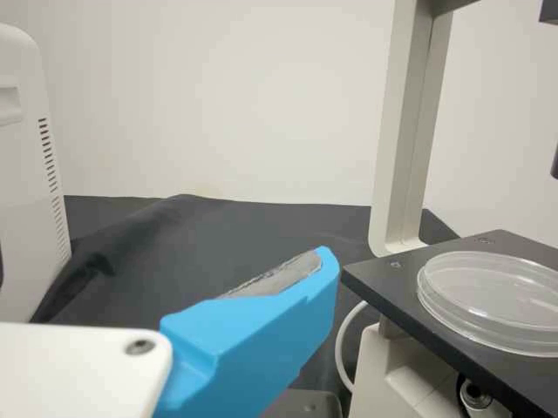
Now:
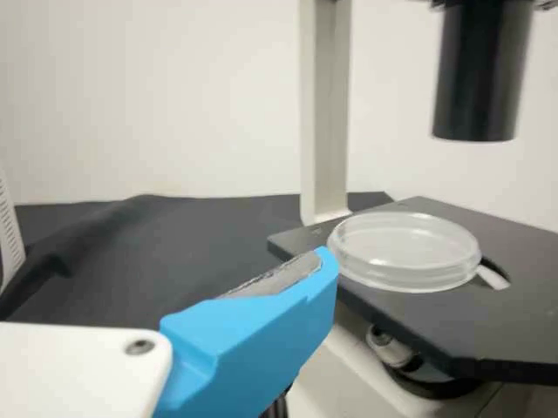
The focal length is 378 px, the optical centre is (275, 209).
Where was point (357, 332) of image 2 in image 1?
[433, 378]
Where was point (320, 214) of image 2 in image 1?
[391, 242]
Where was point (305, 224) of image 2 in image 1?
[374, 251]
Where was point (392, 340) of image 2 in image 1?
[492, 403]
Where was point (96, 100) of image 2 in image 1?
[146, 98]
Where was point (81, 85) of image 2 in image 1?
[132, 83]
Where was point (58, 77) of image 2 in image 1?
[111, 74]
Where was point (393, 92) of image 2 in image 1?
[450, 107]
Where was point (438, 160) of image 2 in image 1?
[493, 181]
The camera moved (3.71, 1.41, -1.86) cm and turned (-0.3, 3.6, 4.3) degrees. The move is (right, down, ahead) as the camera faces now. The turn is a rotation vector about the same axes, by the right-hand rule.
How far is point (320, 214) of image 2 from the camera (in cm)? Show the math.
Same point in image 1: (391, 242)
Lens distortion: small
With the camera's turn undone = (391, 242) rotated by (0.3, -3.6, -4.3) degrees = (367, 232)
Shift in x = 367 - 320 = 47 px
Pixels from centre = 367 - 275 = 92 px
Depth = (focal length * move right - pixels from centre * move ahead) / shift = (378 * 3.71 - 92 * (-1.86)) / 47 = (1402.38 - (-171.12)) / 47 = 1573.5 / 47 = 33.5 cm
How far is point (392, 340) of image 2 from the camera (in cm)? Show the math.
Same point in image 1: (492, 403)
Lens distortion: small
With the camera's turn undone = (492, 403) rotated by (0.3, -3.6, -4.3) degrees = (474, 379)
Shift in x = 474 - 392 = 82 px
Pixels from centre = 474 - 275 = 199 px
Depth = (focal length * move right - pixels from centre * move ahead) / shift = (378 * 3.71 - 199 * (-1.86)) / 82 = (1402.38 - (-370.14)) / 82 = 1772.52 / 82 = 21.6 cm
